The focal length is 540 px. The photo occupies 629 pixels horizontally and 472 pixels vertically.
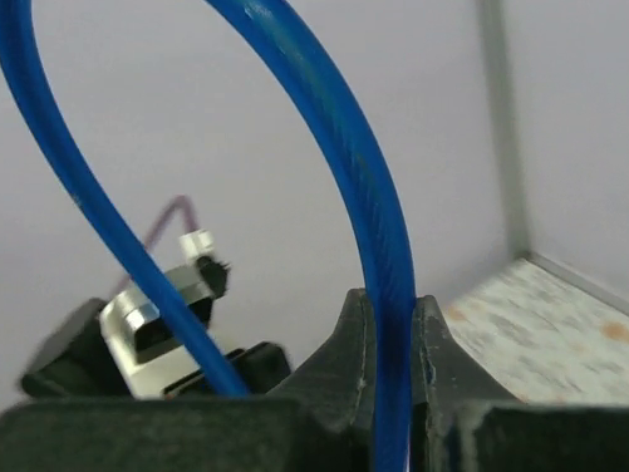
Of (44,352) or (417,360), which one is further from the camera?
(44,352)

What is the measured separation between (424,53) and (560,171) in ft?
0.942

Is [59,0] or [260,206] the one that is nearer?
[59,0]

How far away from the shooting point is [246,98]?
729 millimetres

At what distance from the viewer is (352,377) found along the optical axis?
88mm

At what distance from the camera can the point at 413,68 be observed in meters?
0.805

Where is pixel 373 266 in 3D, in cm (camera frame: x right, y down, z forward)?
(1.4, 0.7, 12.3)

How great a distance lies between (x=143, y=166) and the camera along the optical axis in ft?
2.328

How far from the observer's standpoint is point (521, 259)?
1011 mm

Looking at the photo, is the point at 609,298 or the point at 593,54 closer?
the point at 593,54

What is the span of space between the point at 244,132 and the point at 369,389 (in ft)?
2.250

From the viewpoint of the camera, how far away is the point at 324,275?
0.876 m

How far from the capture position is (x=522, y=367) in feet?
2.541

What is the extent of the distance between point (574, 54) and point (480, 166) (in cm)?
26.3

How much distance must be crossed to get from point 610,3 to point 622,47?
55 mm

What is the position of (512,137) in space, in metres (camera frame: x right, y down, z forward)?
(0.343, -0.171, 0.898)

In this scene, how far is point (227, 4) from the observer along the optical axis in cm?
10.8

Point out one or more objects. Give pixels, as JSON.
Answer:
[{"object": "cable", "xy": [372, 202]}]
